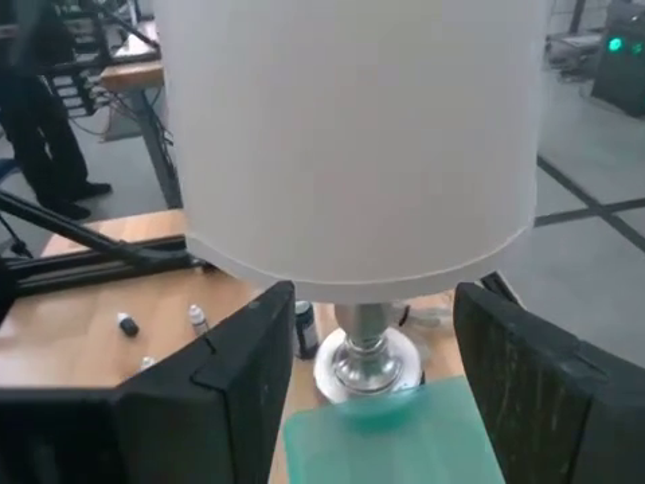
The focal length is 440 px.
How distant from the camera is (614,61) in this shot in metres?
3.06

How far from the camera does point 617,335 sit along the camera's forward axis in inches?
60.26

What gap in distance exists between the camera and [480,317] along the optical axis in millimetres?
88

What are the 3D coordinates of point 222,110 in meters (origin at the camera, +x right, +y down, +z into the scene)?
(-0.051, -0.068, 0.224)

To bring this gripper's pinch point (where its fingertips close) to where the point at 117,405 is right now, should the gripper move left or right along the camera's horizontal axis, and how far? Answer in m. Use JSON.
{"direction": "left", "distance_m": 0.031}

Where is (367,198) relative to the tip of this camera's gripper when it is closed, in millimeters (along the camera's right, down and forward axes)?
(11, -41, 120)

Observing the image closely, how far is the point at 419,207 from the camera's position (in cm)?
23.3

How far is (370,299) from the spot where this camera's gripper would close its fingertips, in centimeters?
14.5

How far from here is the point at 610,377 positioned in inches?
2.41

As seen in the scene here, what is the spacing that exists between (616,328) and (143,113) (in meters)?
2.12

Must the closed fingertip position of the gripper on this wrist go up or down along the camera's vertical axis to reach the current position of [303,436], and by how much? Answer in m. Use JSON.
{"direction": "down", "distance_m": 0.195}

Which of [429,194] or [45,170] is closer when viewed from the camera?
[429,194]

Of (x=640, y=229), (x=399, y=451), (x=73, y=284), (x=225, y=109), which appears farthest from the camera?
(x=640, y=229)

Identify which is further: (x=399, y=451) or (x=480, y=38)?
(x=399, y=451)

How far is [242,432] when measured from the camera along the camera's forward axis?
0.07 m

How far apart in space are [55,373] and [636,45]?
3732 mm

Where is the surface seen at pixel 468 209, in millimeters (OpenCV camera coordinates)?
(81, -18, 239)

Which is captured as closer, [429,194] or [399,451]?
[429,194]

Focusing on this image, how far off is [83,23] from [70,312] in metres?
0.41

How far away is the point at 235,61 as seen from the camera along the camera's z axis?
8.20 inches

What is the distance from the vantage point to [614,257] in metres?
1.85

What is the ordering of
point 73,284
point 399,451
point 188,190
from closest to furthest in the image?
point 188,190 → point 399,451 → point 73,284

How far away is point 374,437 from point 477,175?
339 millimetres

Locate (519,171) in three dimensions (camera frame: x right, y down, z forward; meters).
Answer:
(0.115, -0.041, 0.248)

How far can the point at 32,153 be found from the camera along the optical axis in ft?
7.50

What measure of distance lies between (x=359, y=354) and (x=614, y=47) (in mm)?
3643

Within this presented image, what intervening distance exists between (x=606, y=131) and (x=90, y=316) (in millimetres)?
3260
